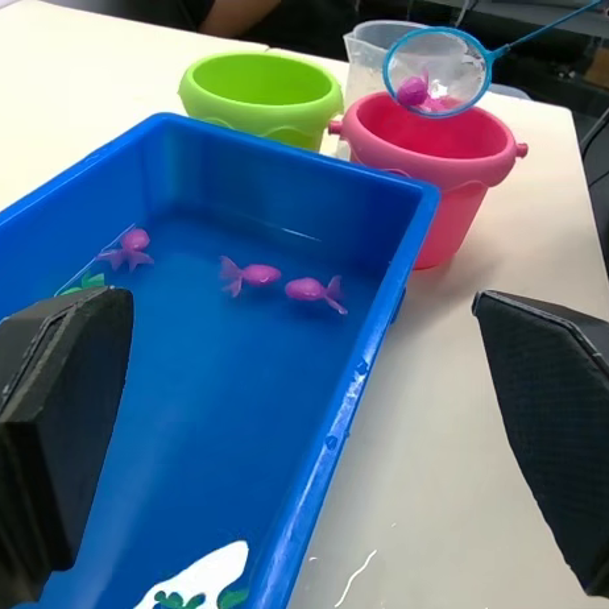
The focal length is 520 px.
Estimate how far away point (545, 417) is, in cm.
7.7
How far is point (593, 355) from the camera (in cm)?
6.8
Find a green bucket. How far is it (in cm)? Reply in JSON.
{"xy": [268, 95], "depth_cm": 41.7}
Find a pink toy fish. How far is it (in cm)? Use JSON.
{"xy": [259, 273], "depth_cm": 32.3}
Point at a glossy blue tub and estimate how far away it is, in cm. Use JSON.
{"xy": [244, 388], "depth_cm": 26.7}
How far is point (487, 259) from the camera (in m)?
0.386
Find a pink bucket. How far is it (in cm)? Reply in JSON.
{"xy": [469, 141], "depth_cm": 36.7}
